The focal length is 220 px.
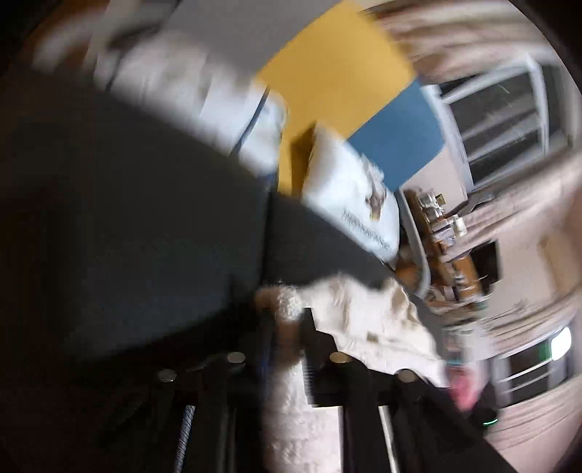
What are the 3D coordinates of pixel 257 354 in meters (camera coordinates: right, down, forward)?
(-0.011, 0.038, 0.078)

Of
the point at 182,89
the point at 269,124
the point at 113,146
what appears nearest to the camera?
the point at 113,146

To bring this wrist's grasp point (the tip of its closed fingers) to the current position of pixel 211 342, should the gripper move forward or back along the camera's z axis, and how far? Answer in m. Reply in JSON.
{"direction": "back", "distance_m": 0.024}

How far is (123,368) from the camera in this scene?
70mm

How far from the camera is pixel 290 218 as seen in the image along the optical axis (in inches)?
7.74

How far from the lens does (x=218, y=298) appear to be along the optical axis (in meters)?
0.120

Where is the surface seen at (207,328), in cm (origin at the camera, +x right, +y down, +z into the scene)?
(-4.2, 3.9, 10.8)

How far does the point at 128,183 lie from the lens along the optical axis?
0.341 ft

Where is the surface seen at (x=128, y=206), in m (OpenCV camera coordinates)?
(-0.088, -0.026, 0.100)

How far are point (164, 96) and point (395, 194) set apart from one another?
0.950 metres

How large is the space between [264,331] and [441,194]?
1.483 meters

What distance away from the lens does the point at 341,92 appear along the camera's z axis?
565 millimetres

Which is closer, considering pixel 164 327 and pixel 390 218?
pixel 164 327

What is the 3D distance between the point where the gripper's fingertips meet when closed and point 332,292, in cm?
5.2

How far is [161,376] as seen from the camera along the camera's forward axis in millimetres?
62

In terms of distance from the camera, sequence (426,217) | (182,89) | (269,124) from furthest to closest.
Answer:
(426,217) > (269,124) > (182,89)

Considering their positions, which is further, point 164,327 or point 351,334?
point 351,334

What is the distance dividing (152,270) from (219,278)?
0.130 feet

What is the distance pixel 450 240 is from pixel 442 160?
0.519m

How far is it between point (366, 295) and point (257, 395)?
0.541ft

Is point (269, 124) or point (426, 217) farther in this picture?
point (426, 217)

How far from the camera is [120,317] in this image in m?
0.078

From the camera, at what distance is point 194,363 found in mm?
95

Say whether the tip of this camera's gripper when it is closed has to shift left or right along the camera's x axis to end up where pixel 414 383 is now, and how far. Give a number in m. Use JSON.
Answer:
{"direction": "right", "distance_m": 0.046}

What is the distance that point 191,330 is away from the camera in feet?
0.334

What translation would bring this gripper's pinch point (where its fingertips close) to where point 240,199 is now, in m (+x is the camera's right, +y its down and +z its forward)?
(-0.035, -0.077, 0.034)

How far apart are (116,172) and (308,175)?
21.56 inches
